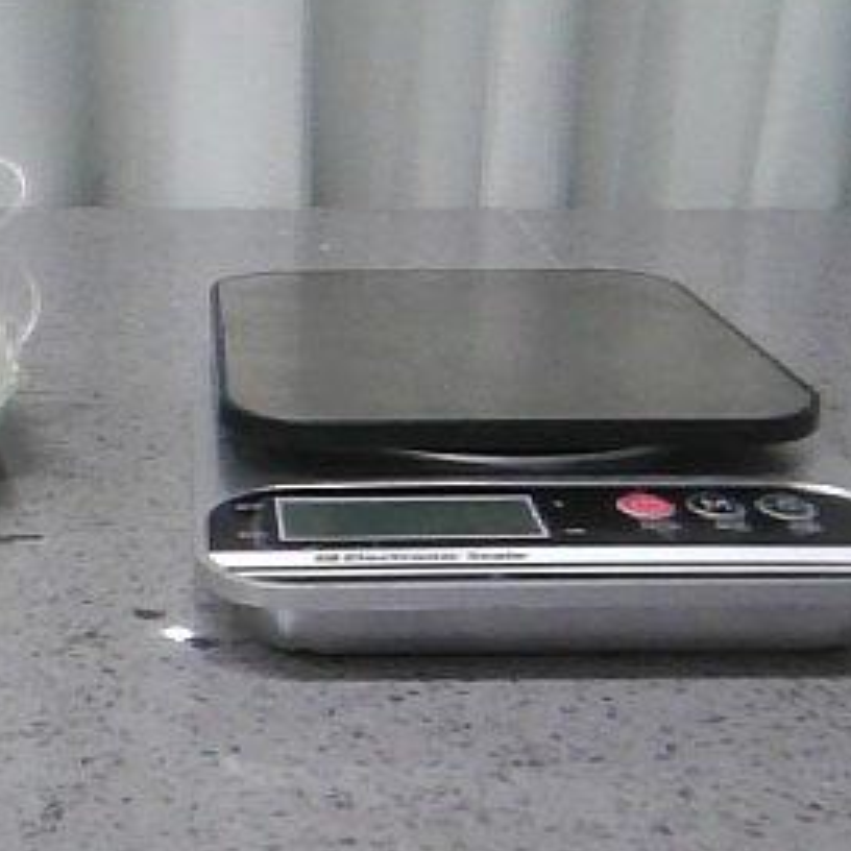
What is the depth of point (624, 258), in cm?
83.2
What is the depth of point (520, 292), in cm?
77.0
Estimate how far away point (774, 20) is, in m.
0.739
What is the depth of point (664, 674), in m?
0.302
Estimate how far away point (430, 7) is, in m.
0.796
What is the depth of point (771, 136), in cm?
75.2
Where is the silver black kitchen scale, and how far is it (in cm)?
(502, 464), 34.3 cm
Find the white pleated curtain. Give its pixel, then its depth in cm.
(142, 35), 80.4 cm
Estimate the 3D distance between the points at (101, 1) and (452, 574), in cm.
59.9
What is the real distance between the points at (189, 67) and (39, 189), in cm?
9.5
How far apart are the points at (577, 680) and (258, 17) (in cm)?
52.1
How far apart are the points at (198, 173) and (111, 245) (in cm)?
9.6
